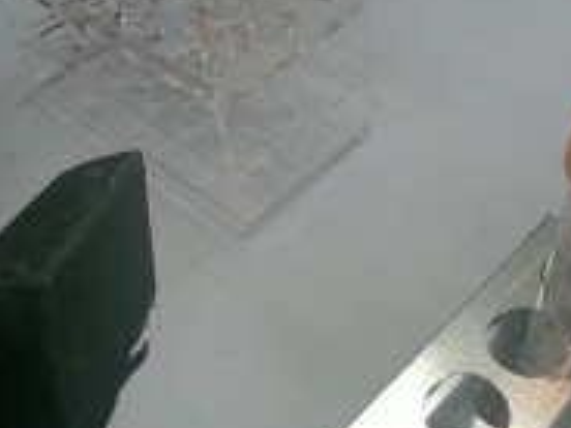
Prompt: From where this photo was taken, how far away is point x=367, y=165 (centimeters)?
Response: It's roughly 29.5cm from the lens.

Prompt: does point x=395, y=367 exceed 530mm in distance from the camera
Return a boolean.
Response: False

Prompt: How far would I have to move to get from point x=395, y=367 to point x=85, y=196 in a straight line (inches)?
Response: It comes to 6.7in.

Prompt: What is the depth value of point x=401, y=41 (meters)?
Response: The depth is 0.350m.

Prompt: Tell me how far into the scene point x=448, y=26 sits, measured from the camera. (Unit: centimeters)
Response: 35.6cm from the camera.

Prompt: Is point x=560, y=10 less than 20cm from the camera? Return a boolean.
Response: False

